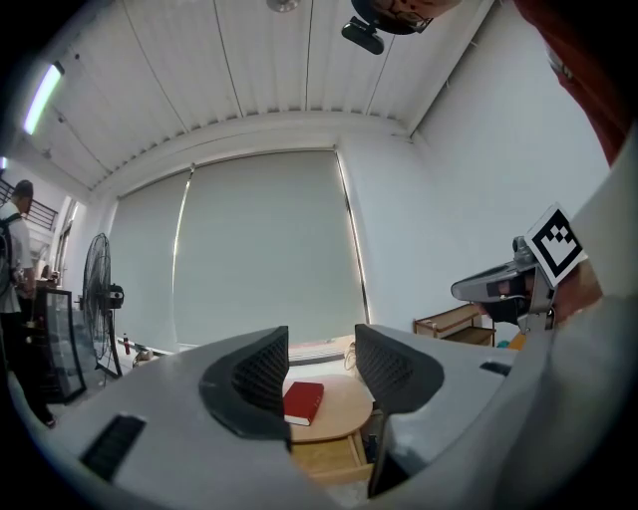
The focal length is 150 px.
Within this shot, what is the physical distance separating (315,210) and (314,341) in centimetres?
115.8

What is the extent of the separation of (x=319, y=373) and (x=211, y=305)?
1062 millimetres

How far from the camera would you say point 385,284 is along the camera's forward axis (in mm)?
1093

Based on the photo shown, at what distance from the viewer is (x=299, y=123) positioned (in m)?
1.313

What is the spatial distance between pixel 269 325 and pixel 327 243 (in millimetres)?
853

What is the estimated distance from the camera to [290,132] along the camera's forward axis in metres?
1.370

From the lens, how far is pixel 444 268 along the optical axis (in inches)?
46.60

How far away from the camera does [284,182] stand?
1.419 meters

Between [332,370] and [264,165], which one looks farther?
[264,165]

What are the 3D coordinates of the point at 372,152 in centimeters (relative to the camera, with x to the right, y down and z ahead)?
(53.1, -110.2, 138.9)

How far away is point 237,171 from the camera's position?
1.402m

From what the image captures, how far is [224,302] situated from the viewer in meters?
1.129

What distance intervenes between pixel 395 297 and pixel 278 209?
1.263m

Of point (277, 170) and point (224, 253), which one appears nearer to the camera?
point (224, 253)

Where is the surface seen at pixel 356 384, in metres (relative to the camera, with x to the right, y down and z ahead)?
(0.209, 0.810, 0.756)

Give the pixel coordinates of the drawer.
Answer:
(323, 455)

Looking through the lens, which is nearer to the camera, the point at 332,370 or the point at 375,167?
the point at 332,370

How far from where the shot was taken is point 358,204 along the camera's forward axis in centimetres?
125.0
